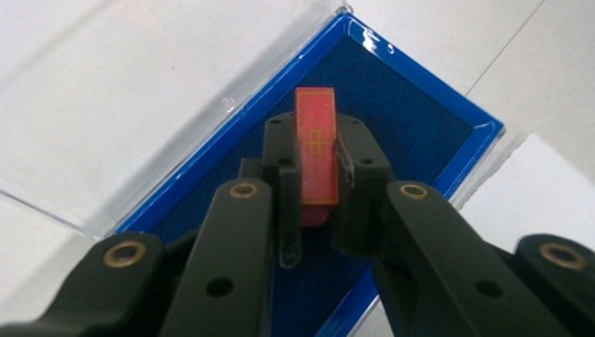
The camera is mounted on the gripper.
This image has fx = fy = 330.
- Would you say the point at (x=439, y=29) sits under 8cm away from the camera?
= No.
